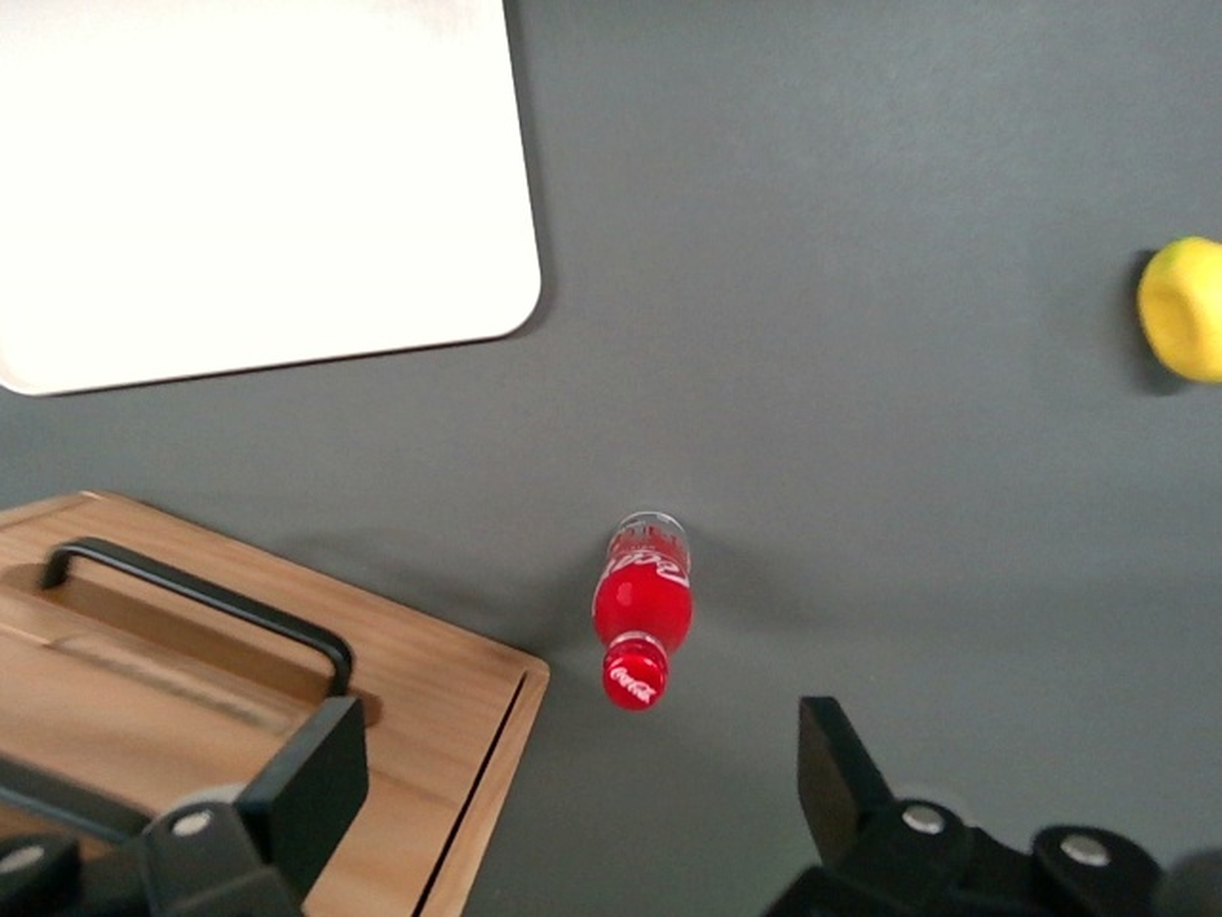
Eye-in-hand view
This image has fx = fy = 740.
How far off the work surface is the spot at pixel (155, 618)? It's 0.125 m up.
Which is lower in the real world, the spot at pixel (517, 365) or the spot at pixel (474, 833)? It's the spot at pixel (517, 365).
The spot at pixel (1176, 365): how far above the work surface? Its height is 0.016 m.
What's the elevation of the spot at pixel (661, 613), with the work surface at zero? It's 0.134 m up.
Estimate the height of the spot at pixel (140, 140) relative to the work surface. Its height is 0.000 m.
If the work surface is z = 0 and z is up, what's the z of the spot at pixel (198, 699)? Its height is 0.170 m.
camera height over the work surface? The camera is at 0.460 m.
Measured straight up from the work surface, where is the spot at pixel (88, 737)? Its height is 0.210 m.
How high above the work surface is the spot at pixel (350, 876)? Its height is 0.223 m.
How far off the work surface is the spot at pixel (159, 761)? It's 0.209 m up.
